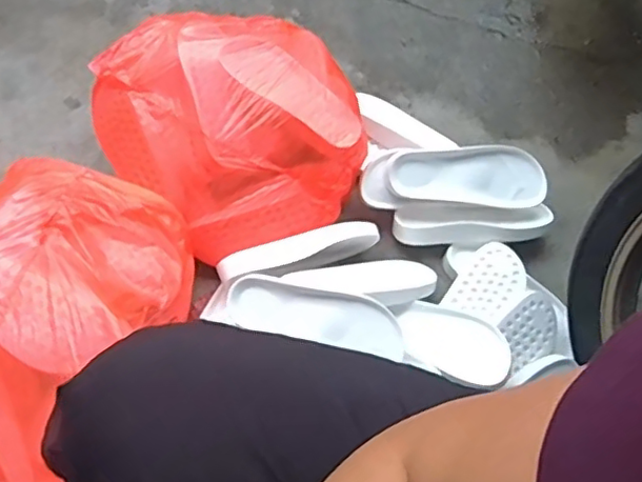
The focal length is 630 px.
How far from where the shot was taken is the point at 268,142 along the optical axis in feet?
3.11

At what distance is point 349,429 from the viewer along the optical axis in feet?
1.37

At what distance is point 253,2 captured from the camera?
4.102ft

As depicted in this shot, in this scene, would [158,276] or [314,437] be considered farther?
[158,276]

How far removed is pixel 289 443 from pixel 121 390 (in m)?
0.12

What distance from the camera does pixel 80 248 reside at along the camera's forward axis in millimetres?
802

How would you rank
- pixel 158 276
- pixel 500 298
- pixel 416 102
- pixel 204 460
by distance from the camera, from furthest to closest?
pixel 416 102 → pixel 500 298 → pixel 158 276 → pixel 204 460

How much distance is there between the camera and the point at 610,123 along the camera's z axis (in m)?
1.15

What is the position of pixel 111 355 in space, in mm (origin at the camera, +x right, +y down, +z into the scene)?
(-146, 79, 435)

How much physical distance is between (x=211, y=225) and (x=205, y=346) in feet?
1.57

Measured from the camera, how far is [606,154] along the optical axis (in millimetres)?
1106

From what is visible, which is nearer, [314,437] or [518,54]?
[314,437]

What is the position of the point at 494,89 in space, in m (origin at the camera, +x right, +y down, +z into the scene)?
(0.325, -0.284, 1.179)

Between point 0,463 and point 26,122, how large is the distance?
25.40 inches

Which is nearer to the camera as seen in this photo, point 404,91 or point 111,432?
point 111,432

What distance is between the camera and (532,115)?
1.16 metres

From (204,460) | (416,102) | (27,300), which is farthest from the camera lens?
(416,102)

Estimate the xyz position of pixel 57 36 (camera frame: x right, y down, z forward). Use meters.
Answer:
(-0.502, -0.390, 1.195)

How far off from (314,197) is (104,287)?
0.32m

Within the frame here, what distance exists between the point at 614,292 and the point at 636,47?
0.61 metres

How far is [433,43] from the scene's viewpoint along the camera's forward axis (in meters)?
1.20

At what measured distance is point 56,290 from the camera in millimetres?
762

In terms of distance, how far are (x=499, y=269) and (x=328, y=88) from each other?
37.4 cm
